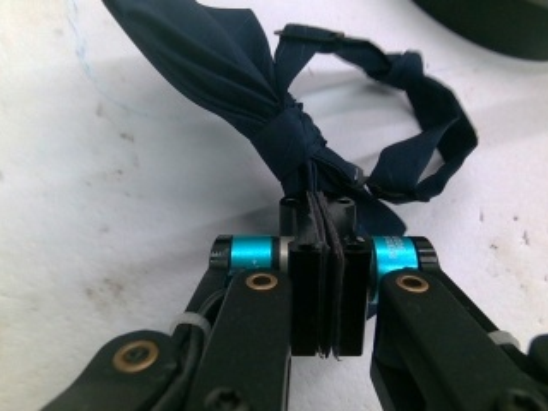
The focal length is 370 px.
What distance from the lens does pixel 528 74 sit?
203 millimetres

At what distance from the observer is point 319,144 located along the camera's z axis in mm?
114

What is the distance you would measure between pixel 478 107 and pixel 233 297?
0.172 m

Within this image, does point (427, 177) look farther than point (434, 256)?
Yes

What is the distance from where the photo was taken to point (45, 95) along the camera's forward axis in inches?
5.37

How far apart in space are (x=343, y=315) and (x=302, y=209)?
0.028 metres

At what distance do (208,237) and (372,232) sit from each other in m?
0.055

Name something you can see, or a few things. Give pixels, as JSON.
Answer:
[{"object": "navy bow tie", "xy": [291, 110]}]

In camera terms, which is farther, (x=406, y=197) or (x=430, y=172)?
(x=430, y=172)

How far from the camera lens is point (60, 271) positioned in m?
0.112

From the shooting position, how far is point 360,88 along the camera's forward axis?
0.562 ft

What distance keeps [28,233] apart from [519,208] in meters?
0.189

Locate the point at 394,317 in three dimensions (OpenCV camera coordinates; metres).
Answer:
(0.022, 0.020, 0.066)

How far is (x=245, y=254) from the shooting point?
3.33 inches

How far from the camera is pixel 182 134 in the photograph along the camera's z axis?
5.56 inches

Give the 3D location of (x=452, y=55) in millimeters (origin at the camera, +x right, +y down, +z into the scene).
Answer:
(95, -80, 196)

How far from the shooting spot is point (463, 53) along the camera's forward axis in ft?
0.652
